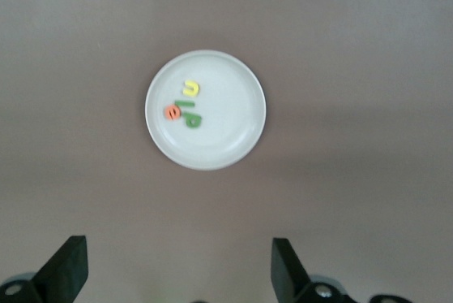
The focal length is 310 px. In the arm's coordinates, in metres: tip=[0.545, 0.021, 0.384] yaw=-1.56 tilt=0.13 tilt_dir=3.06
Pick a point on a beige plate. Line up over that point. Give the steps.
Beige plate: pixel (205, 110)
Where the gripper would land: (196, 110)
Offset right in the picture: about 0.015 m
Offset up in the picture: about 0.001 m
Picture right, in the arm's axes = (cos(yaw), sin(yaw)) = (cos(-1.56), sin(-1.56)) = (0.011, -1.000)
Picture up, in the arm's axes = (-sin(yaw), cos(yaw)) = (1.000, 0.011)
Move = offset right * picture right + offset up * picture up = 0.015 * (0.011, -1.000) + 0.001 * (1.000, 0.011) = (0.001, -0.015) m
New position = tip + move = (0.545, 0.021) + (0.001, -0.015) = (0.546, 0.006) m
Distance to move = sqrt(0.001^2 + (-0.015)^2) = 0.015 m
Lined up before the move (within 0.02 m)? 0.015 < 0.02, so yes
